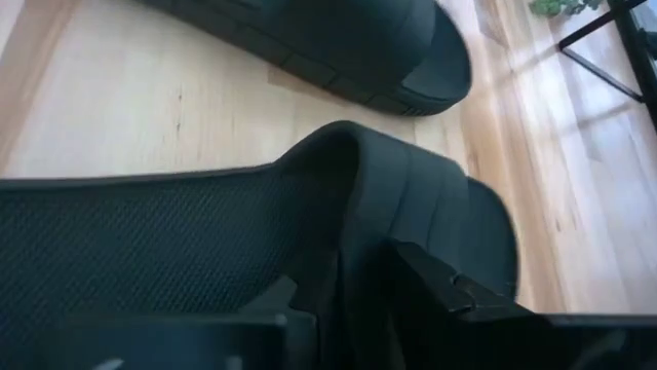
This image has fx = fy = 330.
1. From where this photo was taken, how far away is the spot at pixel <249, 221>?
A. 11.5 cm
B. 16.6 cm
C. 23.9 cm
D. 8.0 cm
A. 11.5 cm
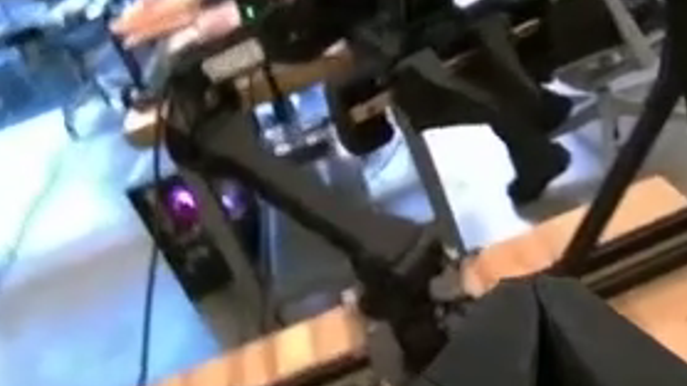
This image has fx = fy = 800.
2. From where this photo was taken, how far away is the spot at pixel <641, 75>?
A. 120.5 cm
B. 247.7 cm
B. 247.7 cm
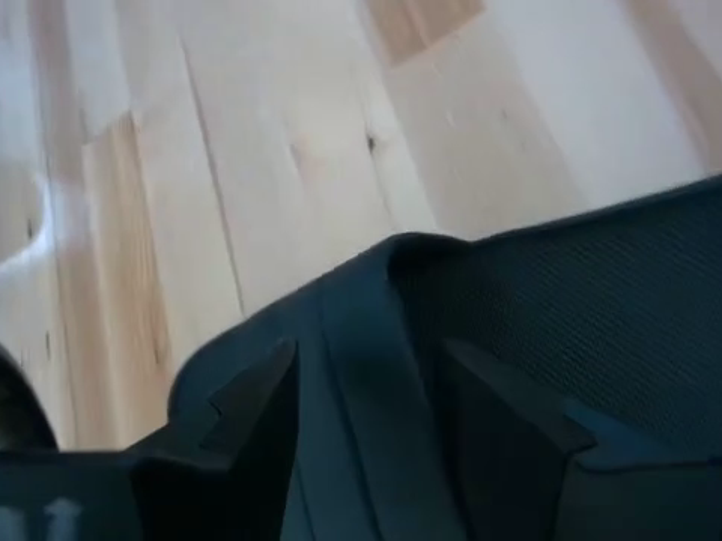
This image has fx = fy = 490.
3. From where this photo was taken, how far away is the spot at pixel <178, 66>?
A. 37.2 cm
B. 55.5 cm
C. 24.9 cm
C. 24.9 cm
